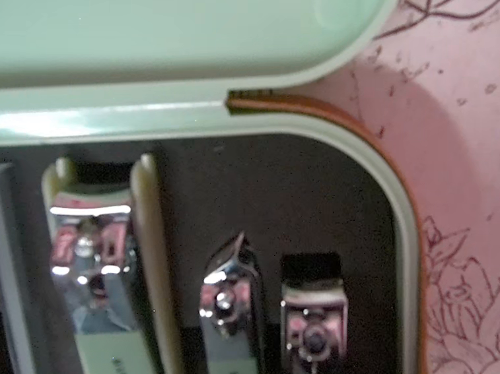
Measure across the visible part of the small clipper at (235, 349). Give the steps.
Real size ≈ 1.1 cm
Opposite edges: (205, 351), (260, 348)
Size in pixels = √((260 − 205)² + (351 − 348)²) = 55 px
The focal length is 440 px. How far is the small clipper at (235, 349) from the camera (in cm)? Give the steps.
Depth = focal length × real size ÷ size in pixels = 440 × 1.1 ÷ 55 = 8.8 cm
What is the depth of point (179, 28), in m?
0.085
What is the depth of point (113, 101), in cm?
7.9
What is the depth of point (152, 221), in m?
0.083
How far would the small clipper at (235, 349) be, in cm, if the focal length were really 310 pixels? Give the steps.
Depth = focal length × real size ÷ size in pixels = 310 × 1.1 ÷ 55 = 6.2 cm
